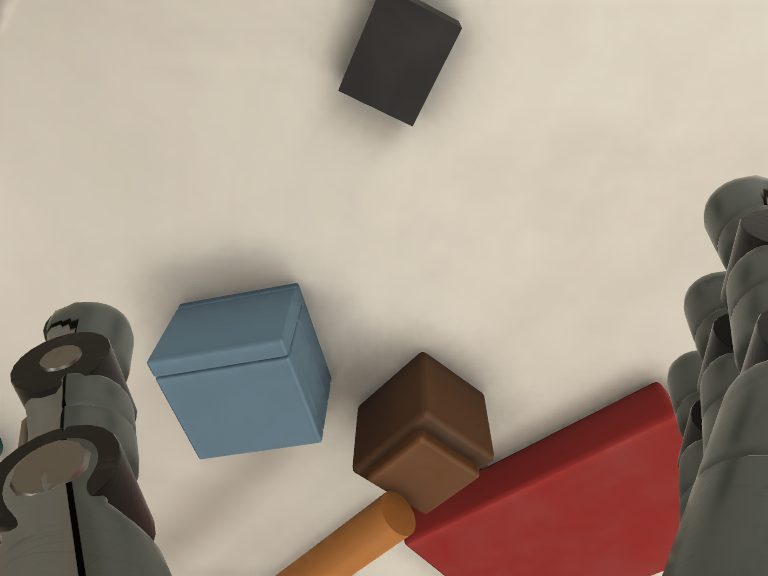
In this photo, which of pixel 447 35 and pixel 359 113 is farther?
pixel 359 113

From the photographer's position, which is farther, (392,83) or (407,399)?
(407,399)

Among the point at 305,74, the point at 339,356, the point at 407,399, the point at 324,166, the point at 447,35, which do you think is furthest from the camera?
the point at 339,356

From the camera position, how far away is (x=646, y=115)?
0.311 metres

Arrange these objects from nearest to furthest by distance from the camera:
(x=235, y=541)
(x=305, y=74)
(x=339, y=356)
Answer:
1. (x=305, y=74)
2. (x=339, y=356)
3. (x=235, y=541)

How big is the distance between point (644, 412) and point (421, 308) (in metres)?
0.162

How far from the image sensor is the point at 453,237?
352 millimetres

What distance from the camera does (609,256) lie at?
0.356 m

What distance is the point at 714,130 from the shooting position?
0.314 meters

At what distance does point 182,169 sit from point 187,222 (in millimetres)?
33

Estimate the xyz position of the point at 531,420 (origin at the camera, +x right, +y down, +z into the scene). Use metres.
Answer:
(0.105, 0.095, 0.427)

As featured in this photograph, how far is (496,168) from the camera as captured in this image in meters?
0.329

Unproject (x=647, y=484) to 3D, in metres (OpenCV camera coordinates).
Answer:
(0.181, 0.135, 0.410)

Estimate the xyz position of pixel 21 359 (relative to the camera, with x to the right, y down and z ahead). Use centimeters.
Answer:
(-6.4, 1.3, 10.5)

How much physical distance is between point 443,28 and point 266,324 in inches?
7.05

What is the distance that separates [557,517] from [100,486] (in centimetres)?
41.2

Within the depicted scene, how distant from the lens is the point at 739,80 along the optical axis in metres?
0.301

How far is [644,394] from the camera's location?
401mm

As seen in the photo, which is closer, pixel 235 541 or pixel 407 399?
pixel 407 399

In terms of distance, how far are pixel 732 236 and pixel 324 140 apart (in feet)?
0.836

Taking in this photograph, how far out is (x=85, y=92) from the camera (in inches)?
12.32

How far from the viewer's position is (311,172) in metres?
0.333

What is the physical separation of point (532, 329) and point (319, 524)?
0.252 metres
